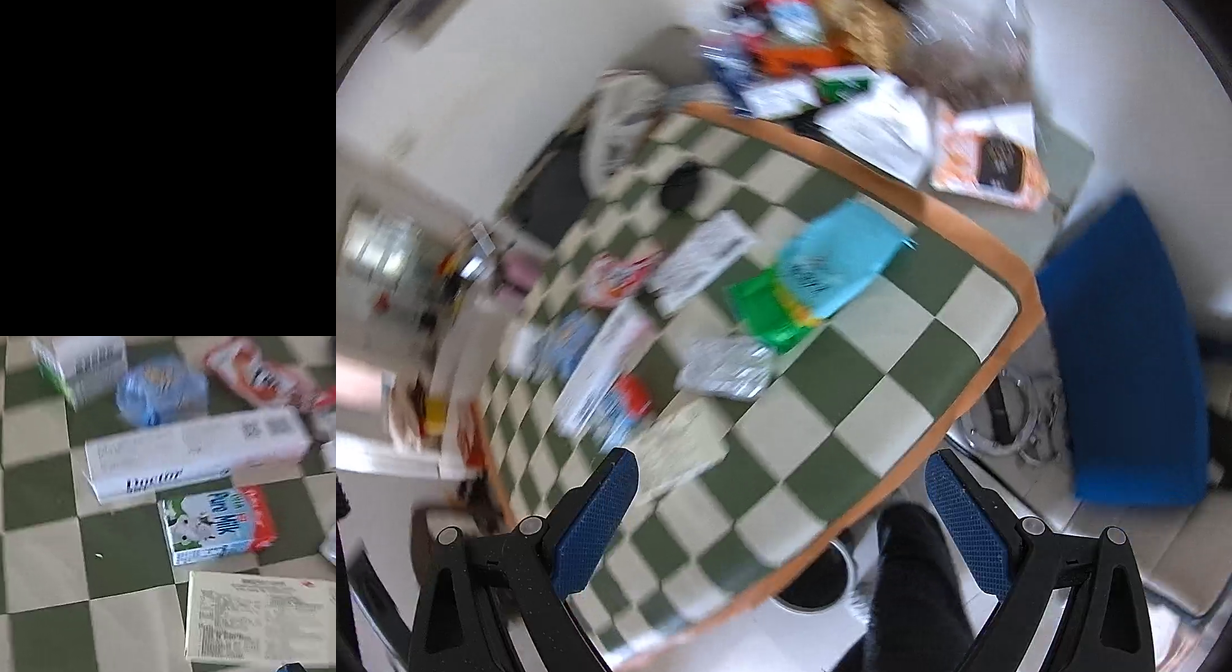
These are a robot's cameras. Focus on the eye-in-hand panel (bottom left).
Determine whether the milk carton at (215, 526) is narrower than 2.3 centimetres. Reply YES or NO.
NO
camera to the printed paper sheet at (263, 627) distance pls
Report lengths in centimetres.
around 27.9 centimetres
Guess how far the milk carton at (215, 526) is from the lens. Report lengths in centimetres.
around 29.5 centimetres
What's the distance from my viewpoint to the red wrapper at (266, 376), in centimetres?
around 36.0 centimetres
